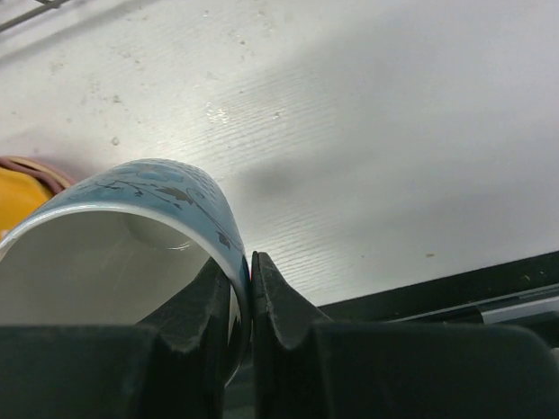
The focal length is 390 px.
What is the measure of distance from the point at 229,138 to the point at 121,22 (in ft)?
0.413

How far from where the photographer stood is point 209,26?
0.288 metres

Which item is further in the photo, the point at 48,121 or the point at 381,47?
the point at 48,121

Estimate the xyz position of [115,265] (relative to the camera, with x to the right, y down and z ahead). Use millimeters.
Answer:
(-72, 25, 166)

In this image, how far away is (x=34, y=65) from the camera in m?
0.312

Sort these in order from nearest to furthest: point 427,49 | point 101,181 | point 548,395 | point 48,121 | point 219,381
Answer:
point 548,395, point 219,381, point 101,181, point 427,49, point 48,121

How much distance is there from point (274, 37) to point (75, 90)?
17.0 centimetres

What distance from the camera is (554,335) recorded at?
281 millimetres

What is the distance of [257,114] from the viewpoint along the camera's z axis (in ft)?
0.963

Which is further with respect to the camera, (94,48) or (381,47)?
(94,48)

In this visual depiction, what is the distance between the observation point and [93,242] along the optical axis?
152mm

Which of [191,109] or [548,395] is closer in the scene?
[548,395]

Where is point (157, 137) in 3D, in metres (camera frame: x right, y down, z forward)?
(-0.098, -0.058, 0.307)

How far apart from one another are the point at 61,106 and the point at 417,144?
0.936 ft

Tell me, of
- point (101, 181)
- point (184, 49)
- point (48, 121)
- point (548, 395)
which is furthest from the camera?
point (48, 121)

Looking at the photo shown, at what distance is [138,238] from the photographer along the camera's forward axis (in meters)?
0.184

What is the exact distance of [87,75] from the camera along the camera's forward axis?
1.007ft

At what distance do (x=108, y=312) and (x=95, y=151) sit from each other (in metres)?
0.204

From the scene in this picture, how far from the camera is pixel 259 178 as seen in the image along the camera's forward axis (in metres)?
0.301

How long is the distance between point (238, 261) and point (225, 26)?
22.7 cm

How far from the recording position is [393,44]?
27.4 cm

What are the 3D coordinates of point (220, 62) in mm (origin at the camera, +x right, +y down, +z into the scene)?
(-45, -111, 291)

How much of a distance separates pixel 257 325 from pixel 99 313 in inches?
3.74
